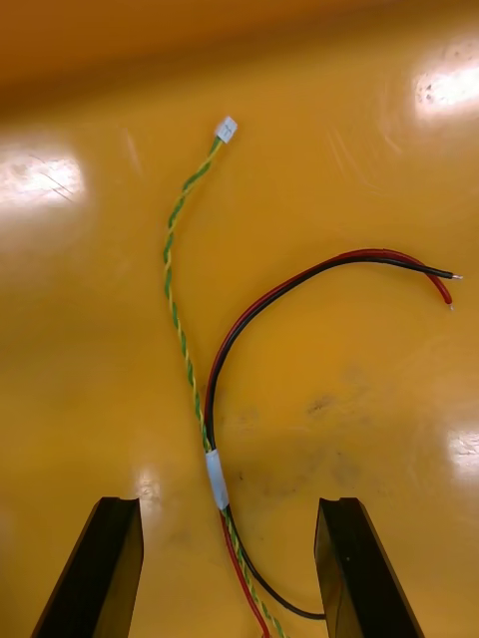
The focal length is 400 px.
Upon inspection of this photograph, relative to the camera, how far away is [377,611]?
0.071 meters

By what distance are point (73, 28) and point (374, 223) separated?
0.297ft

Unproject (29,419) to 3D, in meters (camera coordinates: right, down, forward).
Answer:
(-0.070, 0.035, 0.136)

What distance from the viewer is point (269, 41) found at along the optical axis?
103 millimetres

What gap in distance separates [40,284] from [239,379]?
70 mm

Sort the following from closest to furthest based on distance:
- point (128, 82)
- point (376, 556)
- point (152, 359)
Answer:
point (376, 556) → point (128, 82) → point (152, 359)

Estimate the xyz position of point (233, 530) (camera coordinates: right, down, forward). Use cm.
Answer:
(0.1, 7.7, 14.2)

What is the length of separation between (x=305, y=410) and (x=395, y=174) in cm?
7.7

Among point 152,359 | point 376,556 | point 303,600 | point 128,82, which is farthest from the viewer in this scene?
point 303,600

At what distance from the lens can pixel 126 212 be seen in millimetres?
116

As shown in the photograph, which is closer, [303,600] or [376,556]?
[376,556]

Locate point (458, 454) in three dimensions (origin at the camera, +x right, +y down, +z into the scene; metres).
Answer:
(0.078, 0.047, 0.134)

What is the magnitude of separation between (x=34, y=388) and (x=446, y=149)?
14.8 centimetres

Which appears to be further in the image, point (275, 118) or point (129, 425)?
point (129, 425)

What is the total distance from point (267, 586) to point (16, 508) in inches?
3.96

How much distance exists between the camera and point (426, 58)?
0.103 m

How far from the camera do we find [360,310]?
122mm

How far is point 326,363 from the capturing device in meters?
0.127

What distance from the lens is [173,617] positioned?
6.23 inches

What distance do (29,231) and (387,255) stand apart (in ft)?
0.354

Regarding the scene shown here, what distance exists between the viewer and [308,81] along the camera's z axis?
0.105 metres

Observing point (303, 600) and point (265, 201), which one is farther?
point (303, 600)

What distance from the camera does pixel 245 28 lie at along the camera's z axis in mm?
100
